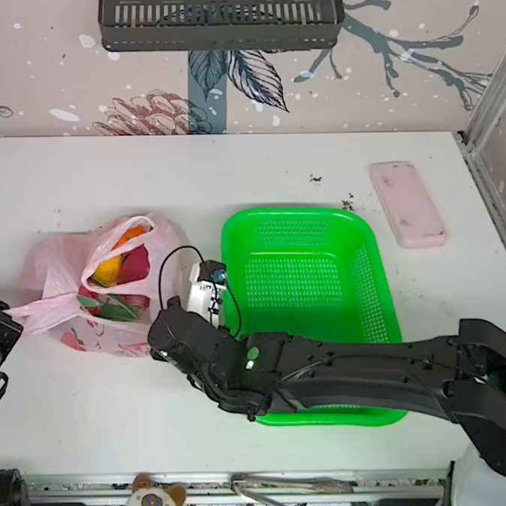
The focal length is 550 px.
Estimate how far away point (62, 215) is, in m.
1.123
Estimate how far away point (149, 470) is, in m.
0.811
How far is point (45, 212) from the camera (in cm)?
112.2
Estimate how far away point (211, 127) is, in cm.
127.8
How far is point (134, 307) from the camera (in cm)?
93.6
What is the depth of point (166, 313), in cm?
65.3
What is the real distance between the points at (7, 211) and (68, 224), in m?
0.133
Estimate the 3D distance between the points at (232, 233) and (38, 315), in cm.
37.3
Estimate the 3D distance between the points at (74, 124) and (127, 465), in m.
0.737
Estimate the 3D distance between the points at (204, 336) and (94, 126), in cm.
76.2
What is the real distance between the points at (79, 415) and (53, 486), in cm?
10.6
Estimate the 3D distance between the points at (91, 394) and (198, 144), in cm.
61.7
